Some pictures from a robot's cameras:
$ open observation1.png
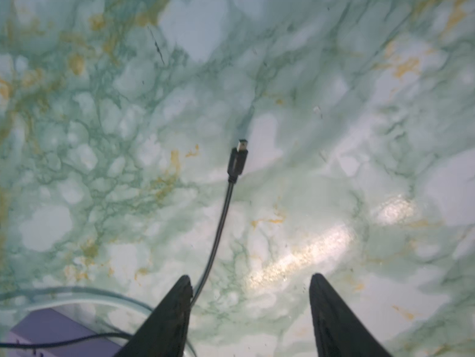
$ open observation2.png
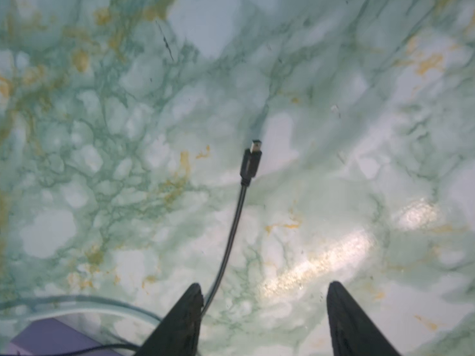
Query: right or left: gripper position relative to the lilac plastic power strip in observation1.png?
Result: Right.
